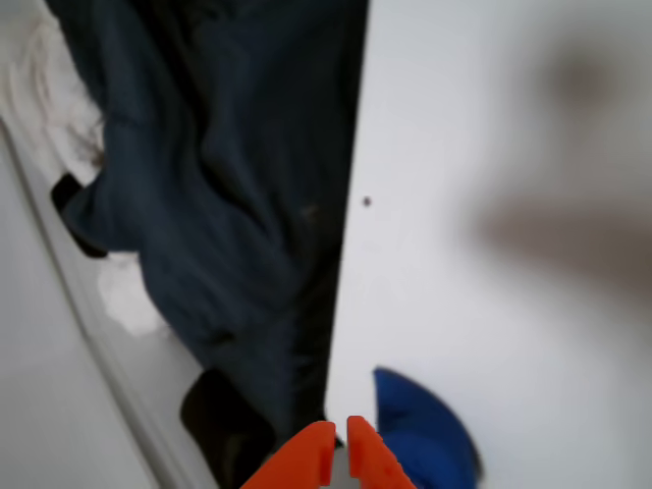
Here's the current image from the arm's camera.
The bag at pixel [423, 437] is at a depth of 0.28 meters.
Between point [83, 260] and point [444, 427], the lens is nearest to point [444, 427].
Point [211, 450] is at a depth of 0.82 meters.
